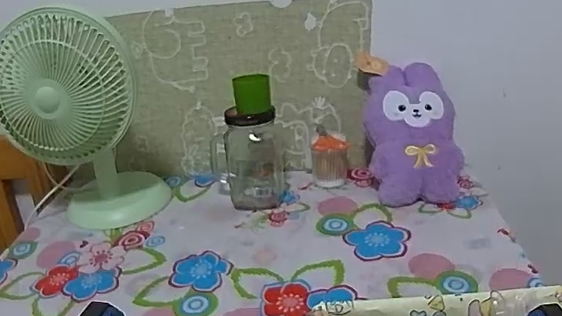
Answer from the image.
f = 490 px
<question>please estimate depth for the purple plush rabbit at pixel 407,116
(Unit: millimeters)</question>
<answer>684 mm</answer>
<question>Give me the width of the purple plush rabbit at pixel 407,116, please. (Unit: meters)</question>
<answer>0.12 m</answer>
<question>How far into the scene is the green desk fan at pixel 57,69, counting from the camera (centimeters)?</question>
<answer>52 cm</answer>
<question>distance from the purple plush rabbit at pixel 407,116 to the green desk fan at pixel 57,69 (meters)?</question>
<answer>0.47 m</answer>
